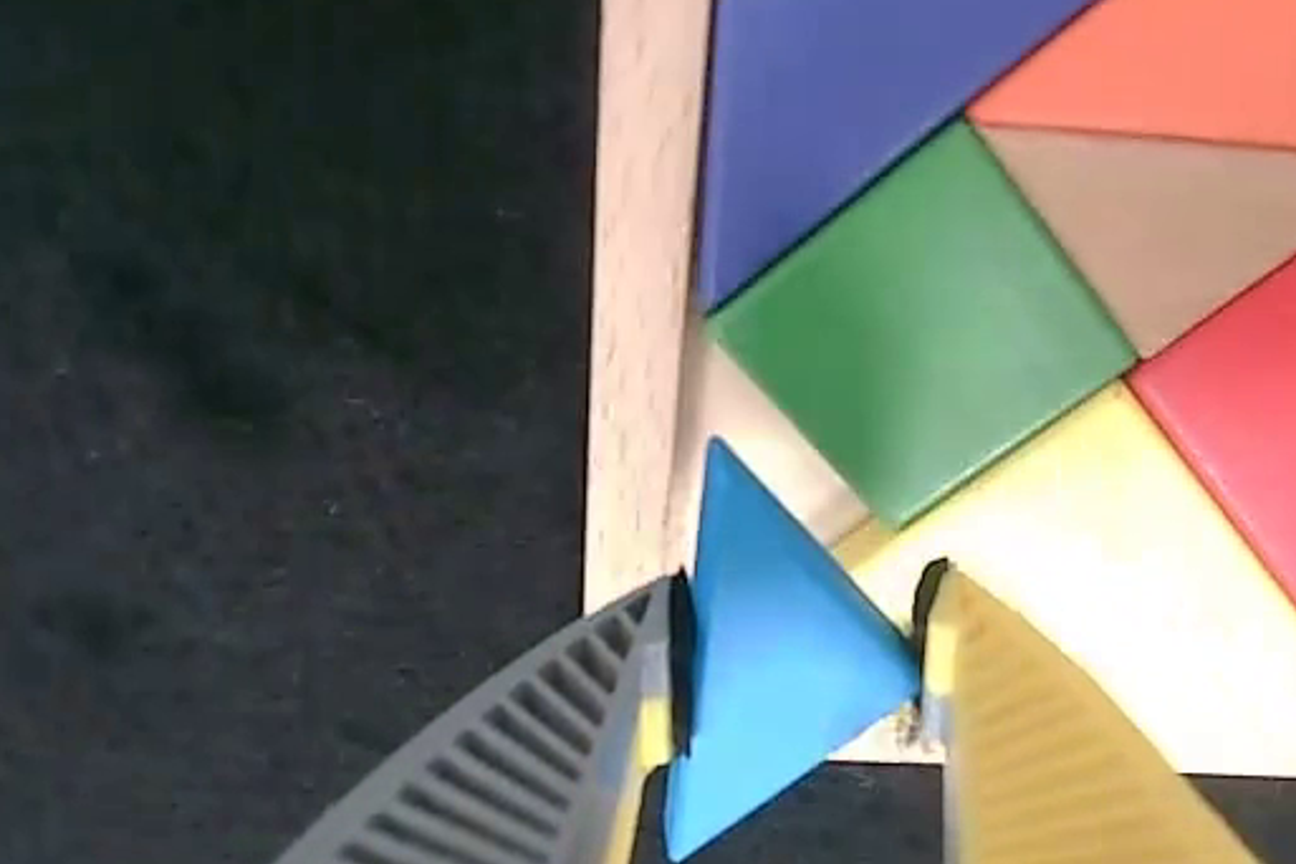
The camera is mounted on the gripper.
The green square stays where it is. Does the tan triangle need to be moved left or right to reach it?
left
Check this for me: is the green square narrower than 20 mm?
No.
